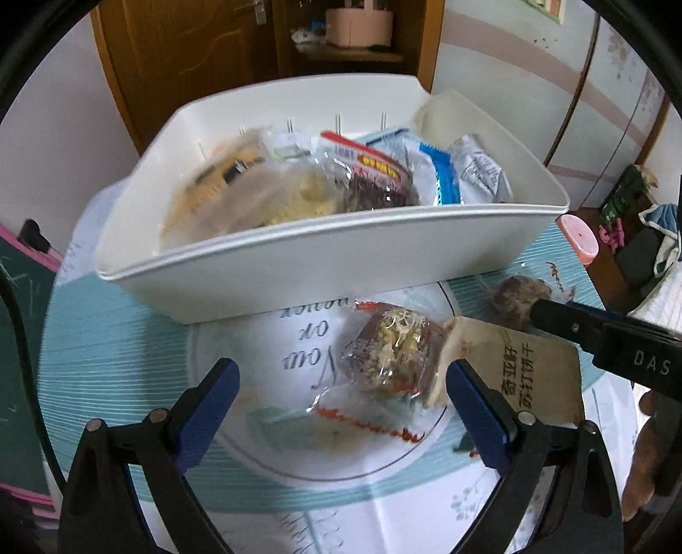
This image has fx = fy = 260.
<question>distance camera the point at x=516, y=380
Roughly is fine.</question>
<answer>Approx. 120 millimeters.</answer>
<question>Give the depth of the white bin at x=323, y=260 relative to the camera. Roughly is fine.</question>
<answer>Approx. 114 millimeters.</answer>
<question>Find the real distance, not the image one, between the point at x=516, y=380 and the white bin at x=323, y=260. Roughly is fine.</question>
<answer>Approx. 129 millimeters.</answer>
